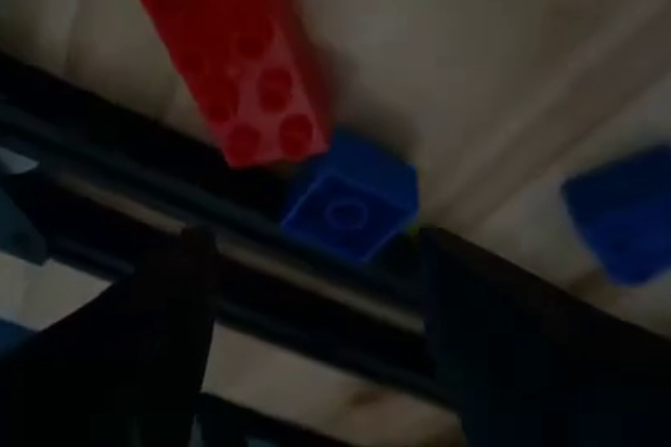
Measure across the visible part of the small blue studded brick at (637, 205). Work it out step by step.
True size: about 3.5 cm
Opposite edges: (619, 160), (664, 270)
Apparent size = sqrt((664 - 619)^2 + (270 - 160)^2) = 119 px
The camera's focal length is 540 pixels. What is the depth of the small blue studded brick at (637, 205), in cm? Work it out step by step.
Distance = focal length * true size / apparent size = 540 * 3.5 / 119 = 15.9 cm
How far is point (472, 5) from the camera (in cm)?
13.4
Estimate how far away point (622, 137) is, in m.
0.152
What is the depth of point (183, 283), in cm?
7.7
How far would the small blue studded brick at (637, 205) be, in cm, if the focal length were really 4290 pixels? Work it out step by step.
Distance = focal length * true size / apparent size = 4290 * 3.5 / 119 = 126.2 cm
